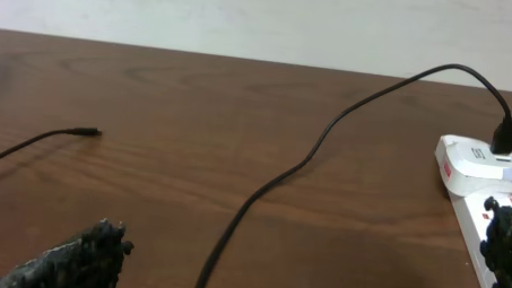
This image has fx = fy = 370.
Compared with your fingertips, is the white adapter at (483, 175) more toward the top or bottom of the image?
The white adapter at (483, 175) is closer to the top edge than the fingertips.
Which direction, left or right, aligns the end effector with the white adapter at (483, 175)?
Pretty sure it's right.
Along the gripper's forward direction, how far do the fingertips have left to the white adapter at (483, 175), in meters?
0.191 m along the approach axis.
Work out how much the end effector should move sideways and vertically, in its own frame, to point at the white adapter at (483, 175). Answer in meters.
Go 0.161 m right and 0.103 m down.
